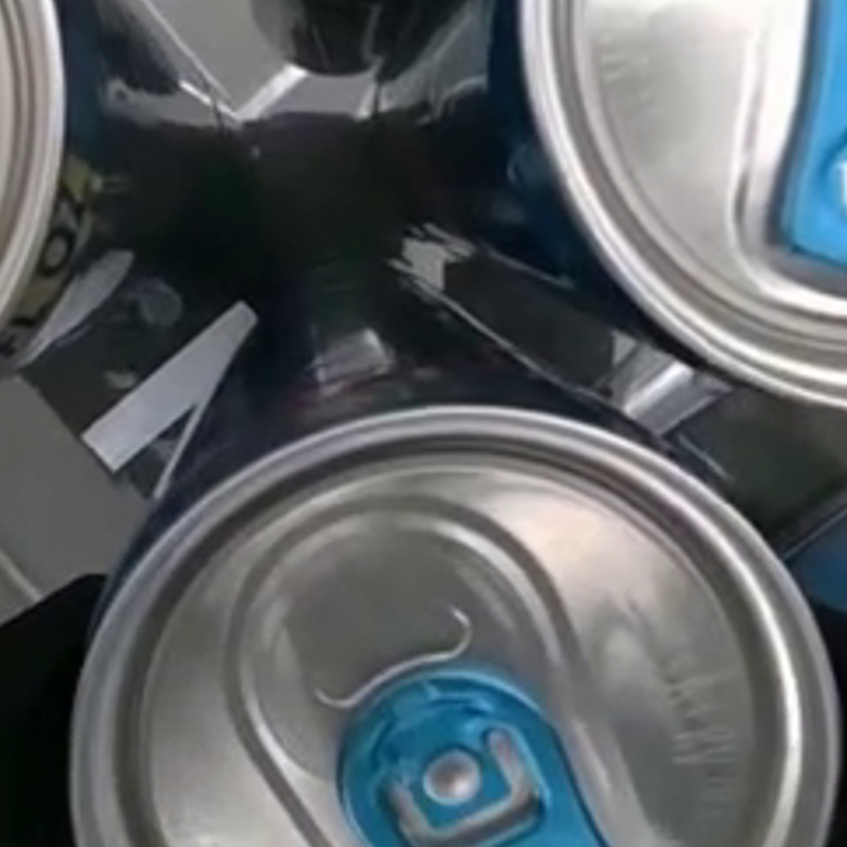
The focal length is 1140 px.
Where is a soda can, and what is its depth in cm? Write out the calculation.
Location: (449, 726)
Edges: (93, 654), (825, 661)
Size in the image = sqrt((825 - 93)**2 + (661 - 654)**2) = 732 px
Actual size ~ 5.0 cm
Depth = focal length * actual size / size in the image = 1140 * 5.0 / 732 = 7.8 cm
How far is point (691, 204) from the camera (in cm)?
7.0
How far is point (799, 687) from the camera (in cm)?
7.7
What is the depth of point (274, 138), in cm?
20.5
